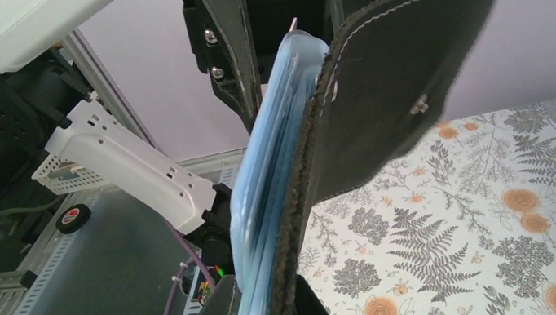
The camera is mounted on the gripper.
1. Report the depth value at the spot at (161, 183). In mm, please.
406 millimeters, roughly.
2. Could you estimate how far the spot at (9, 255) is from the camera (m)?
Maybe 1.955 meters.
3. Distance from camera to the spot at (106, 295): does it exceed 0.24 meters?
Yes.
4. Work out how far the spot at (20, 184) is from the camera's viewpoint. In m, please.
Maybe 1.852 meters.
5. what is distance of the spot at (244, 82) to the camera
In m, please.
The depth is 0.139 meters.
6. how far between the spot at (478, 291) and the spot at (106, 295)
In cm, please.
About 57.0 centimeters apart.
